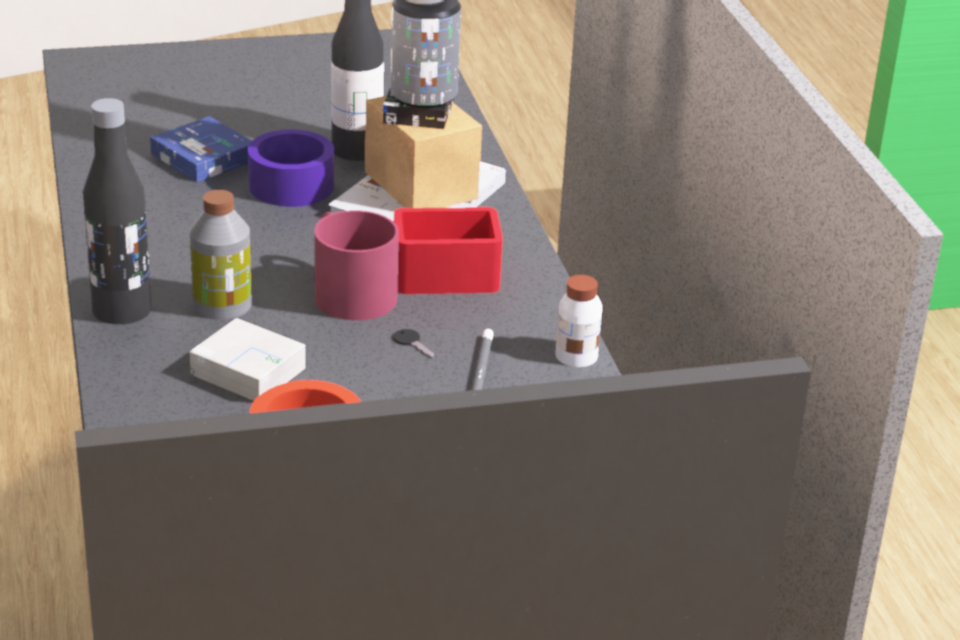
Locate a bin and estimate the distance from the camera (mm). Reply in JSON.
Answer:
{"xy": [448, 250], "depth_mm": 1964}

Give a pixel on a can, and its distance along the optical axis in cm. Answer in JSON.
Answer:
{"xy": [425, 53], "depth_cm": 201.8}

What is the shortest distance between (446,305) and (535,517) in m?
0.56

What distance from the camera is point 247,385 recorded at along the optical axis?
71.17 inches

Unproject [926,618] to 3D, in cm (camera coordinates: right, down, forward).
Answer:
(68.4, 45.8, 290.3)

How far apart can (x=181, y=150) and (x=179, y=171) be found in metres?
0.03

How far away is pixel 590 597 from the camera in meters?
1.50

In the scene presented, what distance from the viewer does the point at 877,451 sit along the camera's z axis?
1778mm

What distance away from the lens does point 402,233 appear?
1972 millimetres

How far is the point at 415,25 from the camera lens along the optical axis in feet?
6.57

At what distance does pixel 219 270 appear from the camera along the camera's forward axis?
190.0 cm

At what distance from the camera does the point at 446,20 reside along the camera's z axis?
2005 mm

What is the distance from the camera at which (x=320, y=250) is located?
75.49 inches

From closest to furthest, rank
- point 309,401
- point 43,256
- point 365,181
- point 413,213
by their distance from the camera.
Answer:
point 309,401
point 413,213
point 365,181
point 43,256

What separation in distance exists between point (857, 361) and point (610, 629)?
430mm

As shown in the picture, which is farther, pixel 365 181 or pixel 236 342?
pixel 365 181

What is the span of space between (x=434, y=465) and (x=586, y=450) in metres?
0.12

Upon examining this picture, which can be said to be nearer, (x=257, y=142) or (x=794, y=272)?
(x=794, y=272)

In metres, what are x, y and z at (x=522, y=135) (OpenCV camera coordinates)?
(0.095, -0.411, 4.216)
